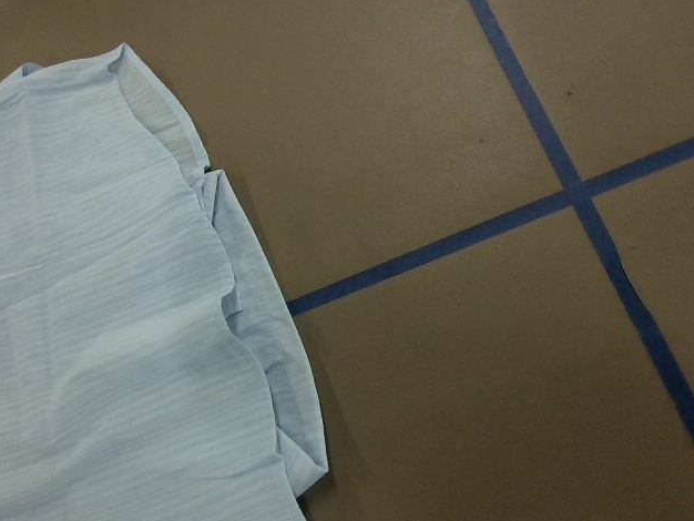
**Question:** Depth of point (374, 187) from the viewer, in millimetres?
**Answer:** 313

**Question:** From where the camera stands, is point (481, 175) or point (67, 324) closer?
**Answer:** point (481, 175)

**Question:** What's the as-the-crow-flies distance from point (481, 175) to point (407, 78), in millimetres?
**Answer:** 83

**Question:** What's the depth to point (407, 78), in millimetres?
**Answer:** 325

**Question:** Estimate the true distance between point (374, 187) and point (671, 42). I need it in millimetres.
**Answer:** 183

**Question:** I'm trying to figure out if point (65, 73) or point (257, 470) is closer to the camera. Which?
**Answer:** point (257, 470)

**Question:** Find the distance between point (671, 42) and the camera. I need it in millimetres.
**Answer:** 282

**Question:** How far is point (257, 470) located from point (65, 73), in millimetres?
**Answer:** 345

